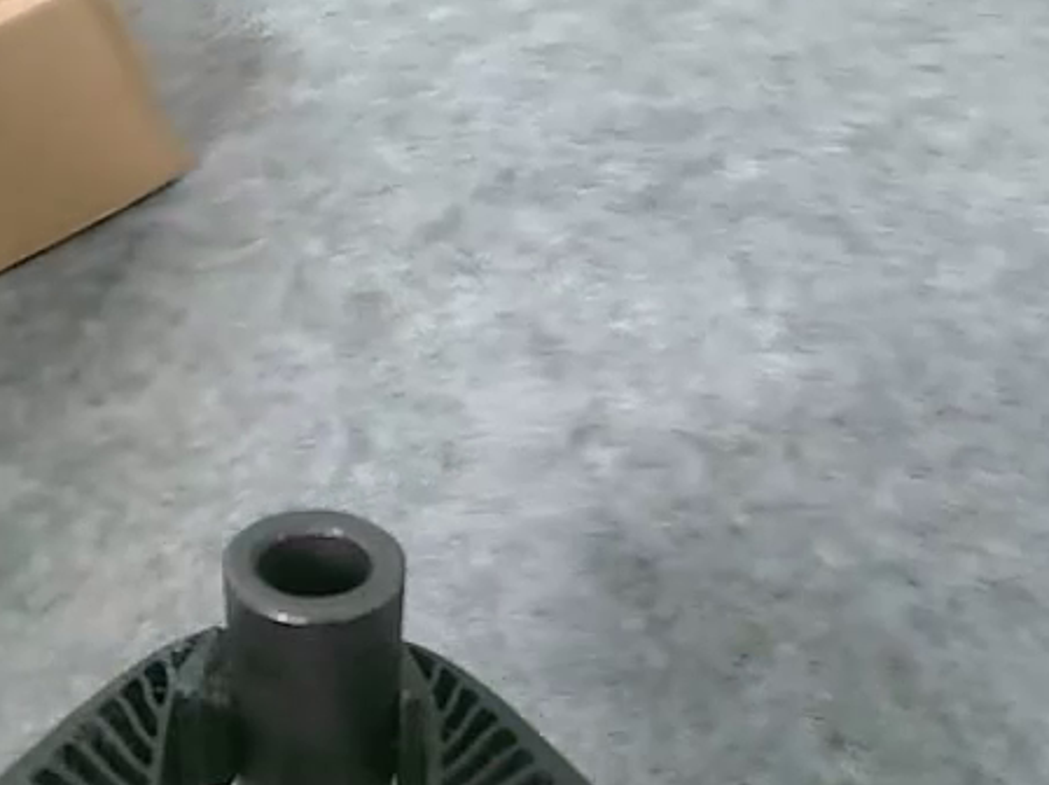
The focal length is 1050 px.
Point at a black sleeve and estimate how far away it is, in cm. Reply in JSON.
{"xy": [311, 676], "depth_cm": 11.1}
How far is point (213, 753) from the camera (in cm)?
11.9
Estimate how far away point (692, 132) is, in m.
0.273
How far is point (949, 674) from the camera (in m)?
0.208
